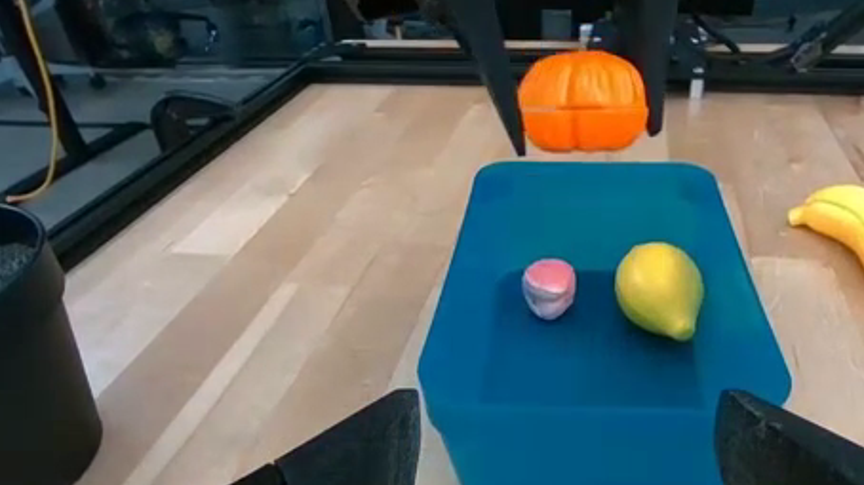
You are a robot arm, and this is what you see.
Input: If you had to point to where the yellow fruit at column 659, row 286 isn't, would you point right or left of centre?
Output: left
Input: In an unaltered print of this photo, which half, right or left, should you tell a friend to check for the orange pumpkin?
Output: right
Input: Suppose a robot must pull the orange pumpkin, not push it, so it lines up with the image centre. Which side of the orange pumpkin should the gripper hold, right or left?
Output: left
